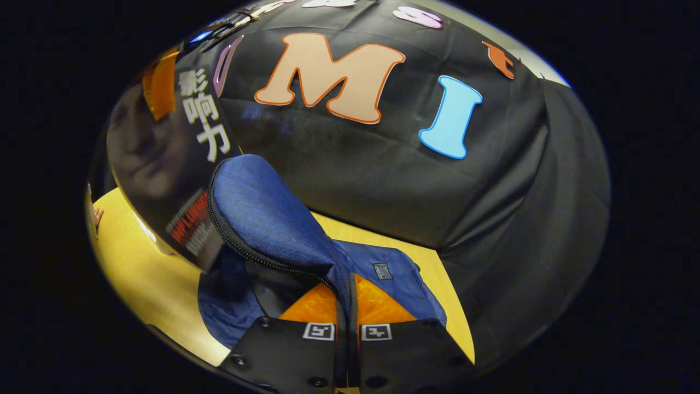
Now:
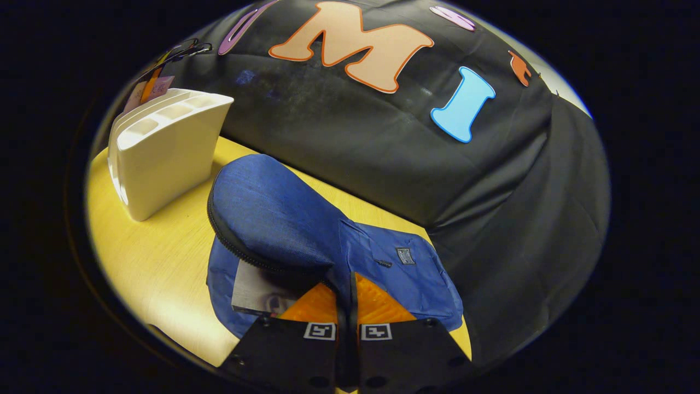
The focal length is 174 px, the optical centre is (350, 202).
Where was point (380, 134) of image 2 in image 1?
[373, 167]
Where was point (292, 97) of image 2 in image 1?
[287, 142]
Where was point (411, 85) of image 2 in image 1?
[393, 110]
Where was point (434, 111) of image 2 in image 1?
[422, 133]
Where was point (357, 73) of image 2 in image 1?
[339, 109]
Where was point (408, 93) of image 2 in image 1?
[393, 119]
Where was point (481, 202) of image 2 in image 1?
[491, 215]
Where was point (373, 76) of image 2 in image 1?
[354, 109]
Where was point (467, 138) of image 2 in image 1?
[462, 153]
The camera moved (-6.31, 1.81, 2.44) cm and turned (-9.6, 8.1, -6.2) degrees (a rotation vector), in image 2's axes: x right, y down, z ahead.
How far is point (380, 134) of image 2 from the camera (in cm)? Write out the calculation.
Same point in image 1: (373, 167)
Lens distortion: too large to triangulate
Estimated depth ≈ 40.9 cm
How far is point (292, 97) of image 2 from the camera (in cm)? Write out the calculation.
Same point in image 1: (287, 142)
Lens distortion: too large to triangulate
Estimated depth ≈ 34.5 cm
